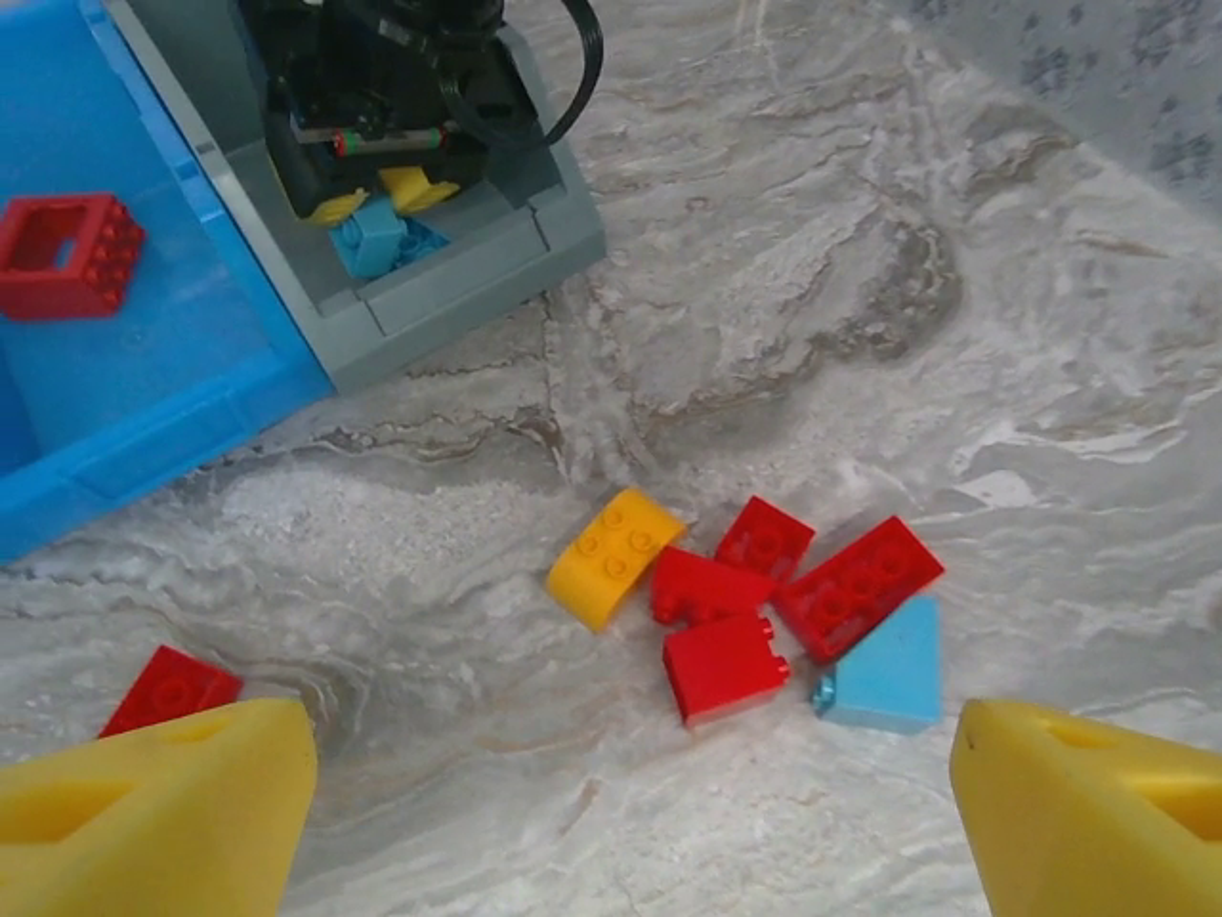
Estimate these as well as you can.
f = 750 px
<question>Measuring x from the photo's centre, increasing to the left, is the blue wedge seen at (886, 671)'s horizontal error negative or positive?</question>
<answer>Negative</answer>
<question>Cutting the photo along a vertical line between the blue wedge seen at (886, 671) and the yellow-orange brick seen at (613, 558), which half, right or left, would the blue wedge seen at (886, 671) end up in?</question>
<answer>Right</answer>
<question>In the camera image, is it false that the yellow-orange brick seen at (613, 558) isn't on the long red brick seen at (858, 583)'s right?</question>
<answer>No</answer>
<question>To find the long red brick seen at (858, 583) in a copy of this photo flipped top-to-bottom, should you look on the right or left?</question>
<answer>Right</answer>
